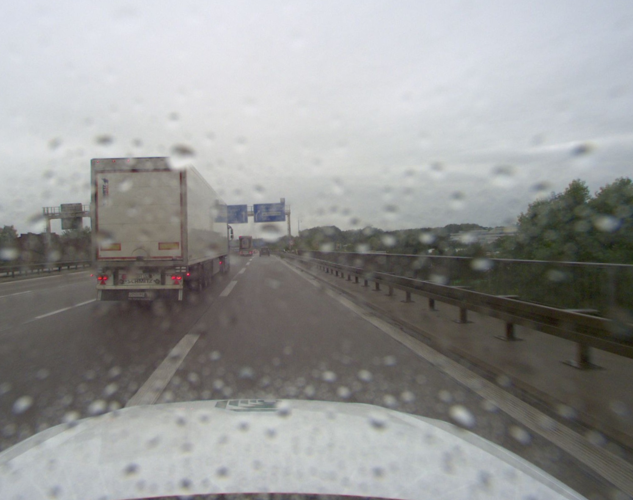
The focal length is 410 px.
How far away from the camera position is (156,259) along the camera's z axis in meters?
9.40

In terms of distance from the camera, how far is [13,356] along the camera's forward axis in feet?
17.7

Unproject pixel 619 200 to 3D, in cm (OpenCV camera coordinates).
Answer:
(1914, -319, 3080)

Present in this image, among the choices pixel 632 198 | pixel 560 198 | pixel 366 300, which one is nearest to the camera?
pixel 366 300

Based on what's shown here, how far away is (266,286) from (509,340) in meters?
10.8

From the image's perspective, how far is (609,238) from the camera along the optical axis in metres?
32.5

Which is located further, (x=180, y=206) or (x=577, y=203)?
(x=577, y=203)

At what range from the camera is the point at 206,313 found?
9.45 metres

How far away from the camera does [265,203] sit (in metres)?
77.0

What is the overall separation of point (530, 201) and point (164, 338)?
36.6 metres

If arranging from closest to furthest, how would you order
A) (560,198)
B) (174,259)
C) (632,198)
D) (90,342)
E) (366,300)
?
(90,342)
(174,259)
(366,300)
(632,198)
(560,198)

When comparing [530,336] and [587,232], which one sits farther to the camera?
[587,232]

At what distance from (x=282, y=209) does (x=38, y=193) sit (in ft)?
227

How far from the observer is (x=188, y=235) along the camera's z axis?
9809 mm

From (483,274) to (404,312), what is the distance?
5.50ft

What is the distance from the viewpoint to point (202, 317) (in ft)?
31.2

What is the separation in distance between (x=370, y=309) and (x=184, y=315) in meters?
4.36

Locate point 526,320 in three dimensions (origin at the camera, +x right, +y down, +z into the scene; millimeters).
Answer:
(2408, 825, 5440)

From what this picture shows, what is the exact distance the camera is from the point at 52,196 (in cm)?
869

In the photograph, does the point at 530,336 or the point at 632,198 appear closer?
the point at 530,336

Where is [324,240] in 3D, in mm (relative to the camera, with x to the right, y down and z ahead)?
(590, -1269, 59372)

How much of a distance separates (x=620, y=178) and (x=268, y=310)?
33960mm

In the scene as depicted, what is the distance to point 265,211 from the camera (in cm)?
7706
